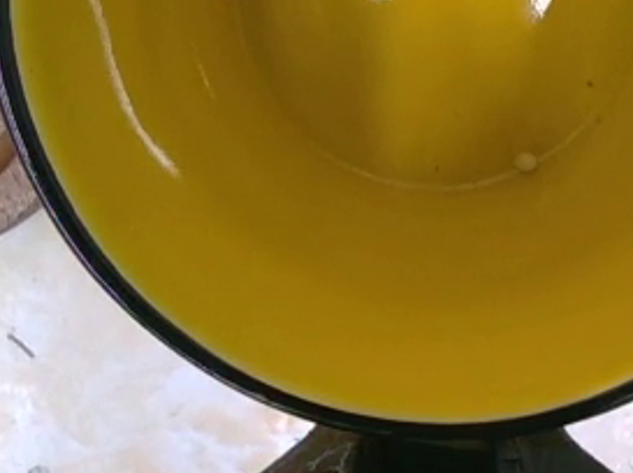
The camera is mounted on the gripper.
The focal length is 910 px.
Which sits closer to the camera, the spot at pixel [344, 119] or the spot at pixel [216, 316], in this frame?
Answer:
The spot at pixel [216, 316], by the look of it.
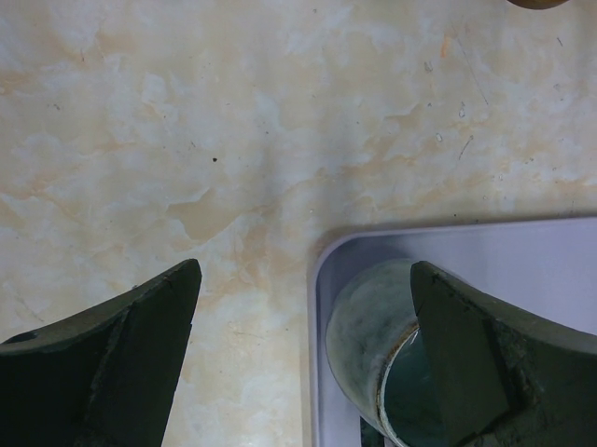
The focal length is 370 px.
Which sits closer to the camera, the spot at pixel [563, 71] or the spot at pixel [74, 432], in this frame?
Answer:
The spot at pixel [74, 432], by the look of it.
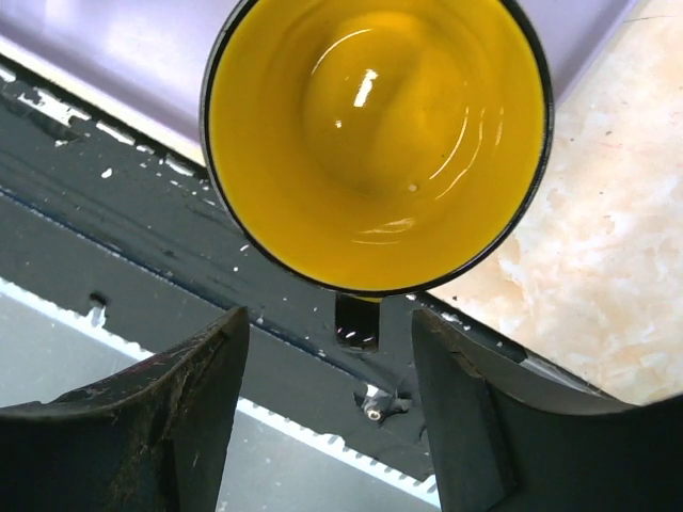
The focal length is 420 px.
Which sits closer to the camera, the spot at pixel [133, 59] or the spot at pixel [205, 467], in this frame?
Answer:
The spot at pixel [205, 467], by the look of it.
